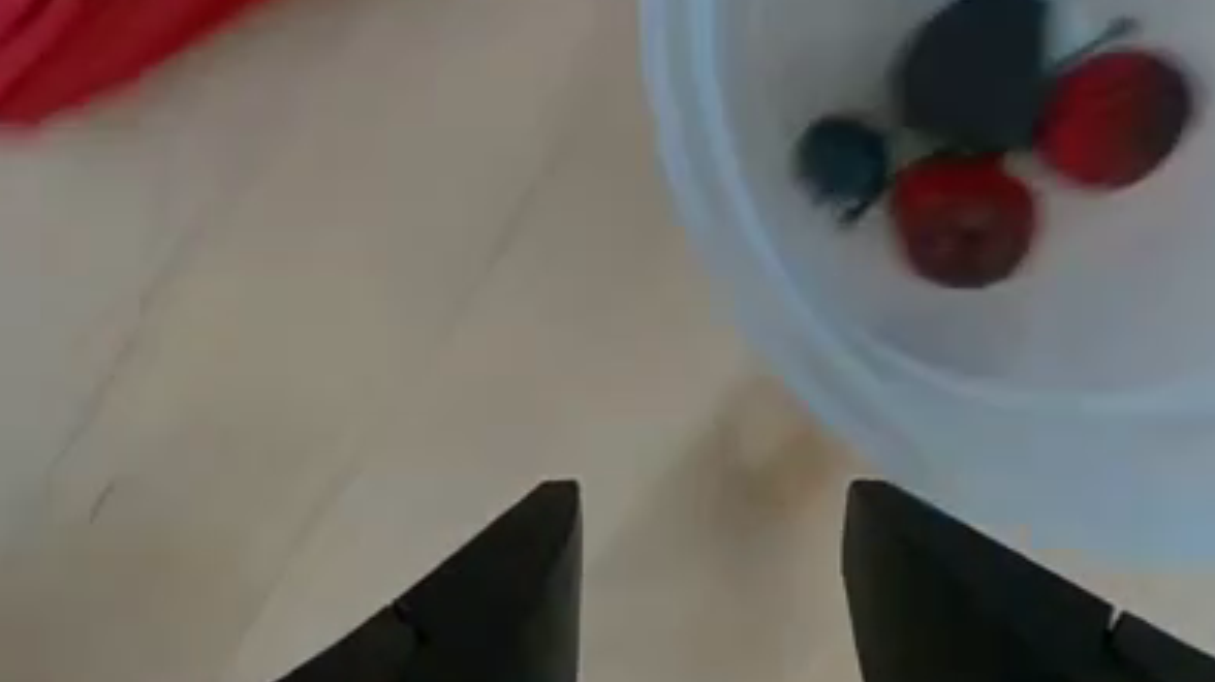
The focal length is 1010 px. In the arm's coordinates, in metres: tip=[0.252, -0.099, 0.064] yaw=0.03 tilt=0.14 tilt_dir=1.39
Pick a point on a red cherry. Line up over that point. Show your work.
Red cherry: at (962, 203)
Going straight down, the gripper lands at: (641, 367)
Offset right in the image: about 0.052 m
Offset up in the image: about 0.030 m
Image right, in the arm's axes = (cos(yaw), sin(yaw)) = (cos(0.03), sin(0.03)) = (1.000, 0.030)
Image up, in the arm's axes = (-sin(yaw), cos(yaw)) = (-0.030, 1.000)
Move = offset right * image right + offset up * image up = 0.052 * (1.000, 0.030) + 0.030 * (-0.030, 1.000) = (0.051, 0.032) m
New position = tip + move = (0.252, -0.099) + (0.051, 0.032) = (0.303, -0.067) m
Length of the move = sqrt(0.051^2 + 0.032^2) = 0.060 m
Lined up to begin with (within 0.02 m)? 0.060 >= 0.02, so no
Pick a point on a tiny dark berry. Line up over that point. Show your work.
Tiny dark berry: at (844, 147)
Going straight down, the gripper lands at: (641, 367)
Offset right in the image: about 0.034 m
Offset up in the image: about 0.039 m
Image right, in the arm's axes = (cos(yaw), sin(yaw)) = (cos(0.03), sin(0.03)) = (1.000, 0.030)
Image up, in the arm's axes = (-sin(yaw), cos(yaw)) = (-0.030, 1.000)
Move = offset right * image right + offset up * image up = 0.034 * (1.000, 0.030) + 0.039 * (-0.030, 1.000) = (0.033, 0.040) m
New position = tip + move = (0.252, -0.099) + (0.033, 0.040) = (0.285, -0.059) m
Length of the move = sqrt(0.033^2 + 0.040^2) = 0.052 m
Lined up to begin with (within 0.02 m)? 0.052 >= 0.02, so no
